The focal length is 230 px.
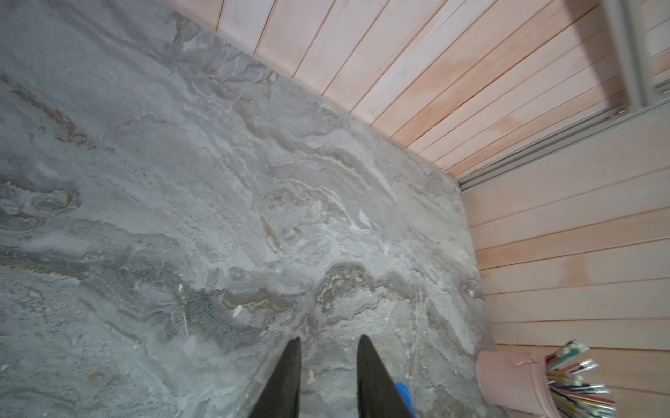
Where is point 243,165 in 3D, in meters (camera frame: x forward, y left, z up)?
(0.316, 0.114, 0.061)

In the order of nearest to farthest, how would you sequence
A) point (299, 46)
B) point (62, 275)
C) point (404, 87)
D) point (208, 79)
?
1. point (62, 275)
2. point (208, 79)
3. point (299, 46)
4. point (404, 87)

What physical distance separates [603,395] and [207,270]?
700 millimetres

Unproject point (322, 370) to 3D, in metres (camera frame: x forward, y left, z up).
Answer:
(0.292, 0.007, -0.182)

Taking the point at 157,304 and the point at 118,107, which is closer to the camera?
the point at 157,304

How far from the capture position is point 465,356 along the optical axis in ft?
1.528

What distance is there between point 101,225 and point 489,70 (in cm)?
61.9

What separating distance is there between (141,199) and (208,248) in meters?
0.079

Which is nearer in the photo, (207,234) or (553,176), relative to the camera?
(207,234)

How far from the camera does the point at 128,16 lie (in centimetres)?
29.0

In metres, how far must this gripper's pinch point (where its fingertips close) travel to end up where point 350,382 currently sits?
0.264

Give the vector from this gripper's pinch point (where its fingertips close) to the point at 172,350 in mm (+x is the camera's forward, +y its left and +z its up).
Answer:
(121, 144, -68)

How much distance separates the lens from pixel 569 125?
56.3 centimetres

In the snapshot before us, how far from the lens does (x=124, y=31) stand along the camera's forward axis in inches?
11.08

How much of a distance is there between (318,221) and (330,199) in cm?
4.8

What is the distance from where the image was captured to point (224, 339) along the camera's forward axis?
0.243 metres

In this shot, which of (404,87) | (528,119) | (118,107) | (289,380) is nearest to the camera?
(289,380)

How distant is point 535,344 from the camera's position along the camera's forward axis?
551 millimetres

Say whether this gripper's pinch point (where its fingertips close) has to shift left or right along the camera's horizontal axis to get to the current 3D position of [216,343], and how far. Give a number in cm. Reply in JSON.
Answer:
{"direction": "left", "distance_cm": 11.4}

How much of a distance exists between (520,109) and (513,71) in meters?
0.118

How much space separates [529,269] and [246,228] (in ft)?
2.232

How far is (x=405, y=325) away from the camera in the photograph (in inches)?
15.59

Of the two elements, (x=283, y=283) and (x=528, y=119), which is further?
(x=528, y=119)

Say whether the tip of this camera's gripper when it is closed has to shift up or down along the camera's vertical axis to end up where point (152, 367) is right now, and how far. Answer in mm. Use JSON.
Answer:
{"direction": "down", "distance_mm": 76}

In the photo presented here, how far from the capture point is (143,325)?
210 mm

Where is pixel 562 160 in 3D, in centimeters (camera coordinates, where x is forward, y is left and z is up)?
(57.4, -57.2, 12.4)

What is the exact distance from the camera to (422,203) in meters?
0.553
